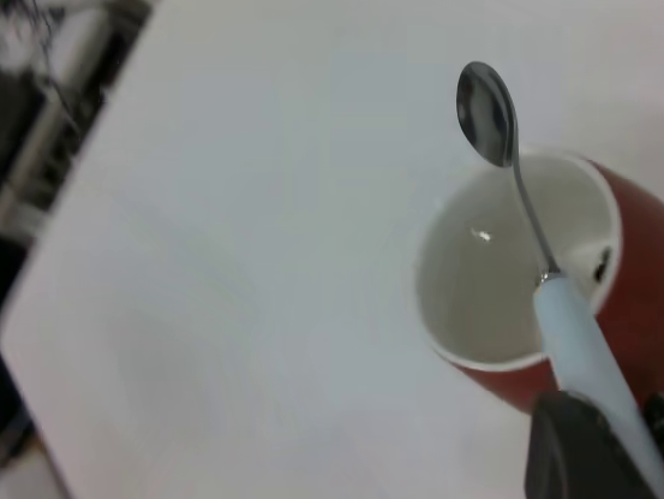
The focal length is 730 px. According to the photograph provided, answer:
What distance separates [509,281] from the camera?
0.907 feet

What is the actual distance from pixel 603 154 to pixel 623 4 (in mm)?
78

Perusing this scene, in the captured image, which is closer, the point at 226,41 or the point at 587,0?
the point at 587,0

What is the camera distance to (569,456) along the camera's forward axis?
101 millimetres

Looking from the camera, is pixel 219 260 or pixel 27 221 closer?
pixel 219 260

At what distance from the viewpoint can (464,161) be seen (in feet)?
1.27

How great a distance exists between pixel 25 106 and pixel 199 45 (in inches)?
24.53

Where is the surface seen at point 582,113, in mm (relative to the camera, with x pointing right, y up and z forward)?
(117, 63, 344)

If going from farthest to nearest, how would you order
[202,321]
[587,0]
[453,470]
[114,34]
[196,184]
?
[114,34], [196,184], [202,321], [587,0], [453,470]

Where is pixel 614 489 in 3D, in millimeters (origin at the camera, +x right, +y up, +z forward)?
(35, -30, 92)

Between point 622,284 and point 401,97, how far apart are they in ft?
0.83

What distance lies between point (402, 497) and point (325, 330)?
0.356ft

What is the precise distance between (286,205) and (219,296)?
8.3 cm

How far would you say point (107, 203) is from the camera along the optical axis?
0.70 meters

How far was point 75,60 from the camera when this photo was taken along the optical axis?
1.17m

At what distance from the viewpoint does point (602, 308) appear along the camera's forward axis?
21.0 centimetres

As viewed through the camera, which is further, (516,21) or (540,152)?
(516,21)

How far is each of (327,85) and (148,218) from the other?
0.22 meters

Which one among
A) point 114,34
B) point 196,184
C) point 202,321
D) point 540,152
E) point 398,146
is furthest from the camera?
point 114,34

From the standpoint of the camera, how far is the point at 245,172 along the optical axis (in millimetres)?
540

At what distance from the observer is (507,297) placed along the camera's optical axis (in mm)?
276

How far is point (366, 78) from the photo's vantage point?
473mm

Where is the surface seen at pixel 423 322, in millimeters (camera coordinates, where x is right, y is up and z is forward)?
(32, -25, 254)
